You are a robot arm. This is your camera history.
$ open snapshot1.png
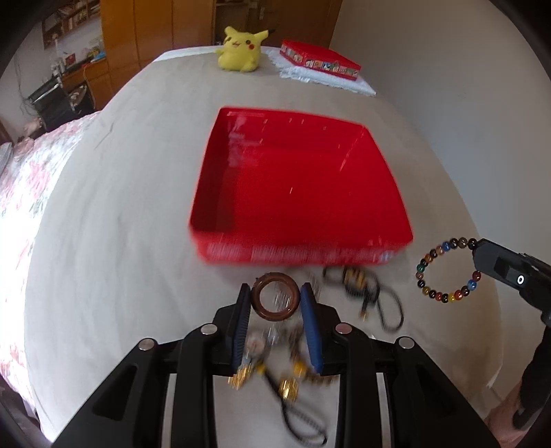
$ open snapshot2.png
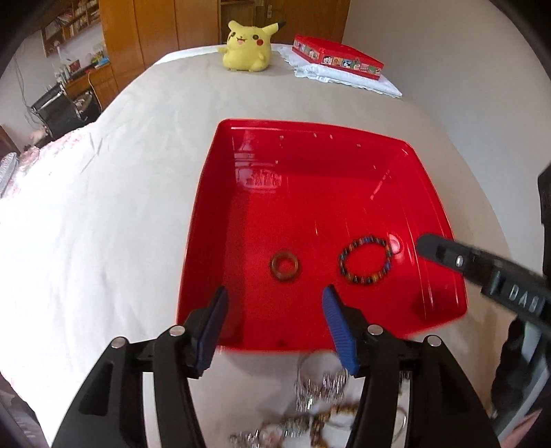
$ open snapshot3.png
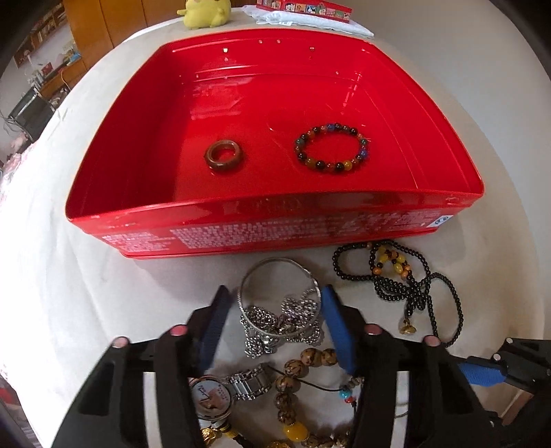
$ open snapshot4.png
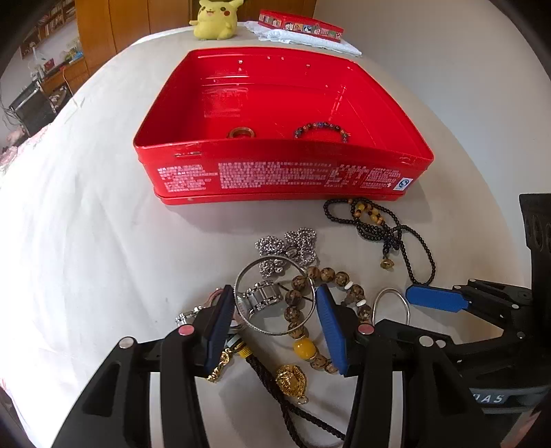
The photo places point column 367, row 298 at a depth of 0.151 m.
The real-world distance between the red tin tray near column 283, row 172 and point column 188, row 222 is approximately 0.084 m.
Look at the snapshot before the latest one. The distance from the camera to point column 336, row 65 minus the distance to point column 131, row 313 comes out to 0.084 m.
